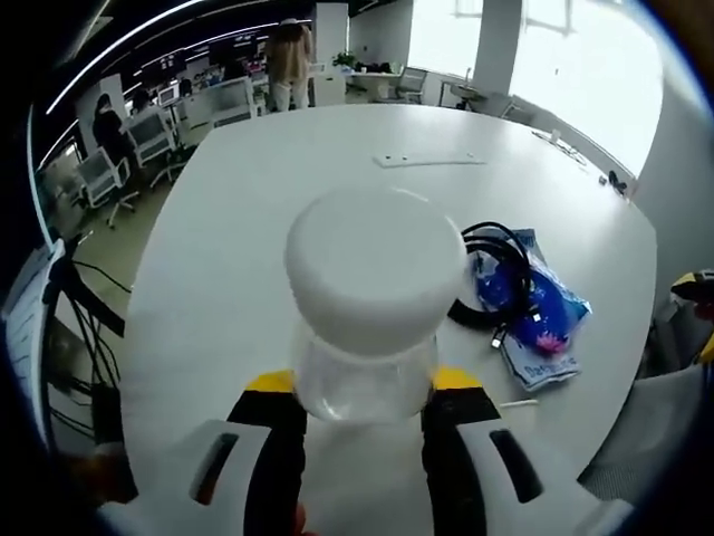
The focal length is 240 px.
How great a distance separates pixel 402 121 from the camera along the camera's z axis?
2.150 feet

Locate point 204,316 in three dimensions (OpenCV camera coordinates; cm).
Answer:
(-17.0, 5.3, 20.6)

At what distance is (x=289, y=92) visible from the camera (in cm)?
193.4

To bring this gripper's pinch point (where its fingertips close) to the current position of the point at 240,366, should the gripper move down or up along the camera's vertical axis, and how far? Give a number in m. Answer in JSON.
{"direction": "down", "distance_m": 0.040}

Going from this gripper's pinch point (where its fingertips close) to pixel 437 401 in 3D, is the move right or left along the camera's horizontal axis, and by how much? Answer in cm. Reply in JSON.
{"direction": "right", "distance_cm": 2.9}

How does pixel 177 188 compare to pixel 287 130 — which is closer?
pixel 177 188

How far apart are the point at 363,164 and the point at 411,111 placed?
0.59 meters

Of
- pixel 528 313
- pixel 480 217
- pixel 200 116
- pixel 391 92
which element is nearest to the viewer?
pixel 528 313

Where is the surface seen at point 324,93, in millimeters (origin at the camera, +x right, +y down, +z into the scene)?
(-493, -2135, 2307)

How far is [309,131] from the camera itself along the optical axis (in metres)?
0.55

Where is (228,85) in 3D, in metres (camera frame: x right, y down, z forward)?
(-1.284, -1.709, 1.445)

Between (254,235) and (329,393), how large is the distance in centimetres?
26.6

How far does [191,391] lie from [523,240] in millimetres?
427

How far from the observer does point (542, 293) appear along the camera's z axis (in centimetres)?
20.3

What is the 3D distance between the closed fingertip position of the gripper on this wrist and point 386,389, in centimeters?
5.7

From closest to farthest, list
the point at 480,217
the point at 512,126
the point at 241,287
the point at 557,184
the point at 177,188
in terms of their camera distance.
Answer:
the point at 241,287 < the point at 480,217 < the point at 177,188 < the point at 557,184 < the point at 512,126

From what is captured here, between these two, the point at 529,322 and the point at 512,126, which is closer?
the point at 529,322

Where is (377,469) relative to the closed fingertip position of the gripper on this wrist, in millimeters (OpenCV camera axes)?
(13, 105, 7)

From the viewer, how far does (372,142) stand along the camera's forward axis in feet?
1.63

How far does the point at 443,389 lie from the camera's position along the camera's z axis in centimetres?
7.8

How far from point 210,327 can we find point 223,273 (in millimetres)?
71

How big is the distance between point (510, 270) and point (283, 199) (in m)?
0.32

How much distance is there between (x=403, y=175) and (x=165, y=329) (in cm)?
42.9

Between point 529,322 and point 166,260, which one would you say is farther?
point 166,260

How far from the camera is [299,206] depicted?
326 millimetres

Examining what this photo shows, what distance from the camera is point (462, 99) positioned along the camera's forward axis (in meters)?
2.29

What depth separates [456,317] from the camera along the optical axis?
0.700ft
